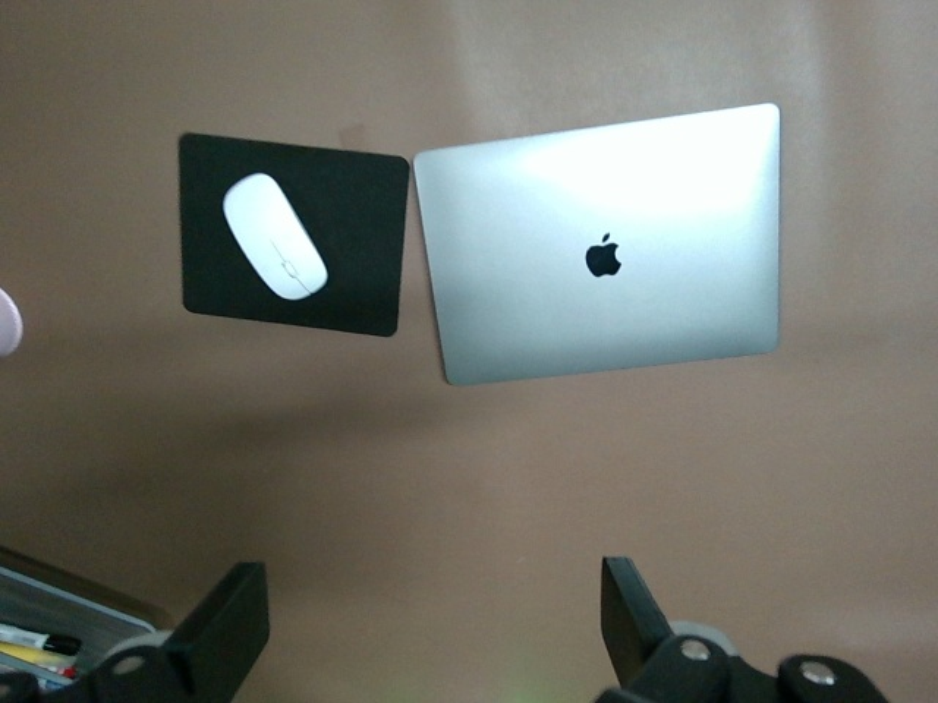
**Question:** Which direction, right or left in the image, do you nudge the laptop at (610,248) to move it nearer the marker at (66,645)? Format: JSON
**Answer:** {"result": "left"}

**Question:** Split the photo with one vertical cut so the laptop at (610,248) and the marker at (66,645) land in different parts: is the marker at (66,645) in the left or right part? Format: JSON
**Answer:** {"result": "left"}

